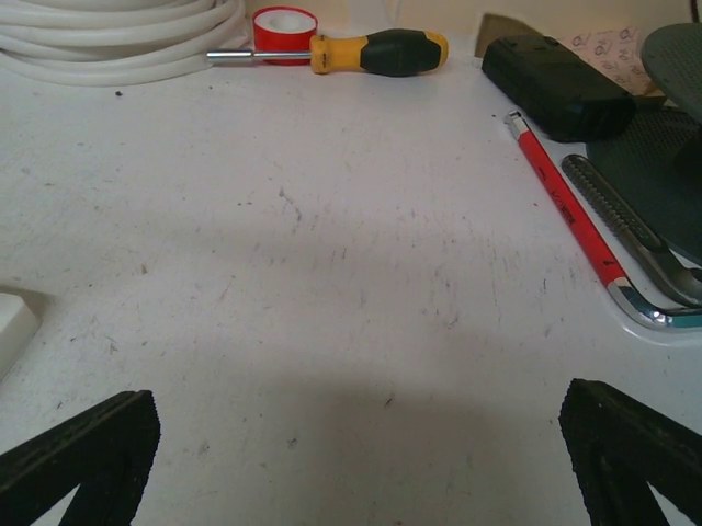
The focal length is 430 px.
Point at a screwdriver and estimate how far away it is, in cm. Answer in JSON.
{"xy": [391, 52], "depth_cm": 32.3}
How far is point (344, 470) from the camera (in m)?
0.152
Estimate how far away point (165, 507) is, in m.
0.139
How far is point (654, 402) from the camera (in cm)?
18.4
